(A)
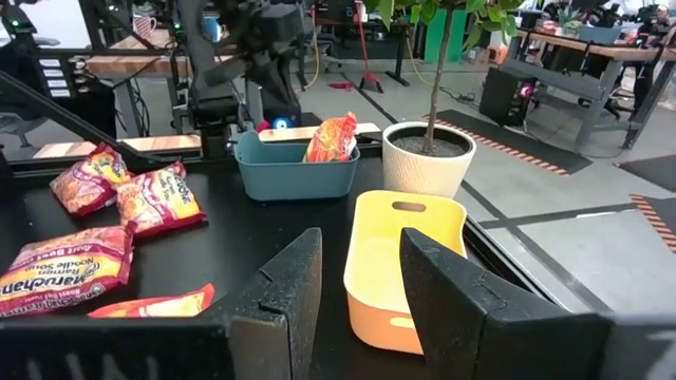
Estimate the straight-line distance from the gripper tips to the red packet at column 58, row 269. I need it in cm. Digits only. 44.6
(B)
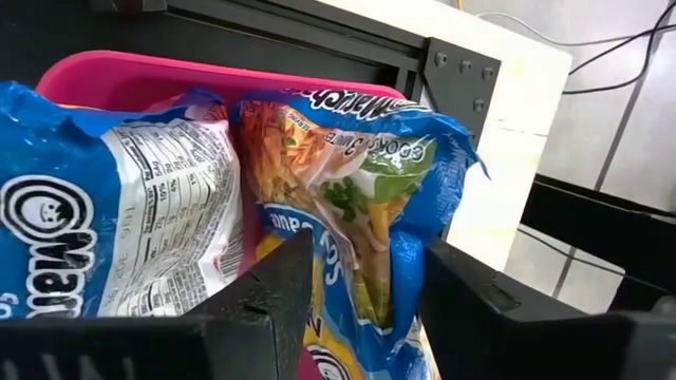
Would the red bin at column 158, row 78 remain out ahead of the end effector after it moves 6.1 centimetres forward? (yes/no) No
